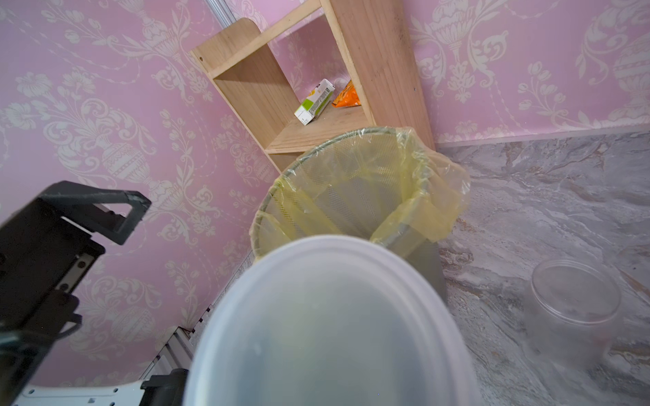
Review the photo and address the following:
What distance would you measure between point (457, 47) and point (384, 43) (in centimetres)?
22.3

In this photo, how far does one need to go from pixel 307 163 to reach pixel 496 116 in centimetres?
49.2

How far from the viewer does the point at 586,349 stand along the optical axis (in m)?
0.28

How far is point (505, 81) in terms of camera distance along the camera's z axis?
48.9 centimetres

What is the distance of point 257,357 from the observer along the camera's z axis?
2.83 inches

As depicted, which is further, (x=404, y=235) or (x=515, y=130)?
(x=515, y=130)

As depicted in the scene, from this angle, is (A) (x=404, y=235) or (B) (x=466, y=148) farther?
(B) (x=466, y=148)

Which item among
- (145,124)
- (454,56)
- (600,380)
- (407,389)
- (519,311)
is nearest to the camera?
(407,389)

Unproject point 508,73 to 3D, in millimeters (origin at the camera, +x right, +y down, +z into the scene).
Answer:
(387, -255, 477)

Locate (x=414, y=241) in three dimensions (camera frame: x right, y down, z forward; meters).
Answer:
(0.079, 0.031, 0.203)

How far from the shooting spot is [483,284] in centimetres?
38.2

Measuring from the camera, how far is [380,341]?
0.09 metres

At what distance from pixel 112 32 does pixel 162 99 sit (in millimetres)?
153

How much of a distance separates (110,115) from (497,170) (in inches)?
35.59

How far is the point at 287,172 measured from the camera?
0.37m

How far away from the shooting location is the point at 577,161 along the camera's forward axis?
434 mm

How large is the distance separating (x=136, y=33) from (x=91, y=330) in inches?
26.84

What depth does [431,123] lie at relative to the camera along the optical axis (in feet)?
2.10

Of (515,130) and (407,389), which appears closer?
(407,389)

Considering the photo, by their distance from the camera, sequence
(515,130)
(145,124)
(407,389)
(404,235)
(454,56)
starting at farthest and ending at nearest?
(145,124) > (515,130) > (454,56) > (404,235) > (407,389)

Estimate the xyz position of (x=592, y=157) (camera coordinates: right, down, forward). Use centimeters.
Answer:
(50.0, -7.8, 42.4)

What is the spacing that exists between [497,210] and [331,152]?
347 millimetres

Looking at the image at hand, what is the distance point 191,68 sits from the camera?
66.6 centimetres
